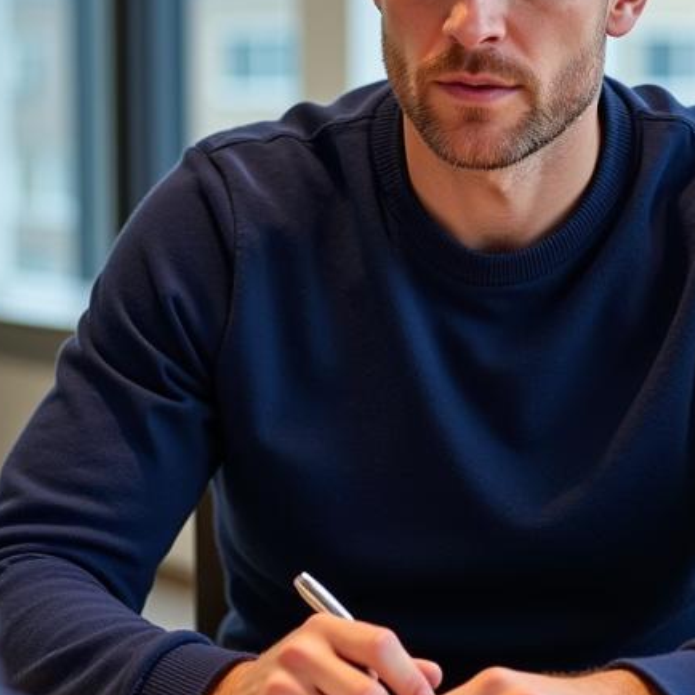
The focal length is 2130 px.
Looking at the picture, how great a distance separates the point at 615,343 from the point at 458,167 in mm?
192

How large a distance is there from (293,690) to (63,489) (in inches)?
14.9

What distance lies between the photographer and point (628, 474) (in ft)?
5.50

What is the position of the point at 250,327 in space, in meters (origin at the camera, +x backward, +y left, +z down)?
(-1.72, 0.08, -0.02)

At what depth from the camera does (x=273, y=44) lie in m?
6.42

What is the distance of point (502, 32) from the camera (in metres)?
1.72

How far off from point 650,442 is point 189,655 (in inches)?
17.9

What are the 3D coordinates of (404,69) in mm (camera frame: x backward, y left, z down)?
(-1758, -47, -229)

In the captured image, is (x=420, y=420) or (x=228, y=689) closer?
(x=228, y=689)

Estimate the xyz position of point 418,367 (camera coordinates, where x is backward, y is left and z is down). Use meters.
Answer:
(-1.71, -0.06, 0.02)

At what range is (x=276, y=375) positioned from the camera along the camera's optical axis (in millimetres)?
1725

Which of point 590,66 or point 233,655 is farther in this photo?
point 590,66

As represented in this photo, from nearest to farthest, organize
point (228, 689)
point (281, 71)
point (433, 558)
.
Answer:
point (228, 689) < point (433, 558) < point (281, 71)

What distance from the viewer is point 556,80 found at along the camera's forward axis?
68.4 inches

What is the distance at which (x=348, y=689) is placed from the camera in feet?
4.26

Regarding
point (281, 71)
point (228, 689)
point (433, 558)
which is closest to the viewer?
point (228, 689)

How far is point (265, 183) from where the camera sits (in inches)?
71.1

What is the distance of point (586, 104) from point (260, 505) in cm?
43

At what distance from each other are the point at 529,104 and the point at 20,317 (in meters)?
4.50

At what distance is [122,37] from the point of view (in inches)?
215

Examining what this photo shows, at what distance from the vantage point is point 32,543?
5.23 feet

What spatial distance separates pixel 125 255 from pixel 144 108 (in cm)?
379

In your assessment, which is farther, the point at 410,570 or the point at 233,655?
the point at 410,570
